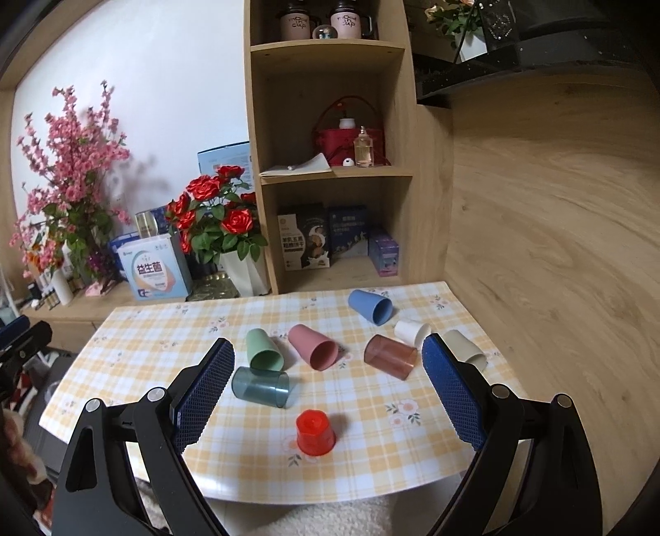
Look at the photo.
[request] Which is closest to the camera between the point at x=330, y=372 and the point at x=473, y=350?
[reply] The point at x=473, y=350 is closest.
[request] The point at x=245, y=254 or the point at x=456, y=456, which one's closer?
[reply] The point at x=456, y=456, it seems.
[request] Can you estimate how far the point at x=132, y=306 is from the point at x=401, y=285?
[reply] About 98.6 cm, straight-line.
[request] The point at x=132, y=306 is how far from the camera?
[reply] 75.3 cm or so.
[request] The point at x=401, y=285 farther than the point at x=147, y=359 by?
[reply] The point at x=401, y=285 is farther by 31.2 cm.
[request] Between the point at x=456, y=456 and the point at x=330, y=372, what's the distance?
[reply] Looks like 30.3 cm.
